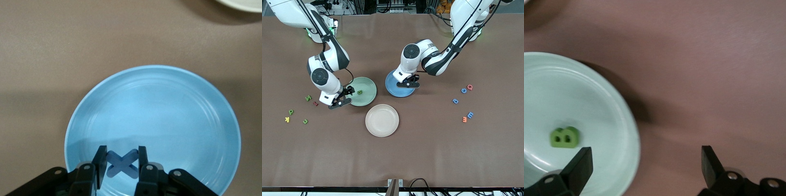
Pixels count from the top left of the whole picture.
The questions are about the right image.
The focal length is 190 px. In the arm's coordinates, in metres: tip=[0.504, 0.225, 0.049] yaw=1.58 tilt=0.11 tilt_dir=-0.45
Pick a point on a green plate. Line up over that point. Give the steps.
Green plate: at (563, 86)
Spot straight below the gripper: (652, 121)
Error right in the image ≈ -0.099 m
Error up in the image ≈ 0.045 m
Image right, in the arm's axes = (cos(yaw), sin(yaw)) = (cos(1.58), sin(1.58)) = (-0.009, 1.000)
Image up, in the arm's axes = (-sin(yaw), cos(yaw)) = (-1.000, -0.009)
Move = error right × image right + error up × image up = -0.099 × (-0.009, 1.000) + 0.045 × (-1.000, -0.009) = (-0.044, -0.099) m
Target = tip + move = (0.504, 0.225) + (-0.044, -0.099) = (0.460, 0.126) m
Distance to move = √((-0.044)² + (-0.099)²) = 0.108 m
Lined up already (within 0.02 m)? 0.108 ≥ 0.02, so no
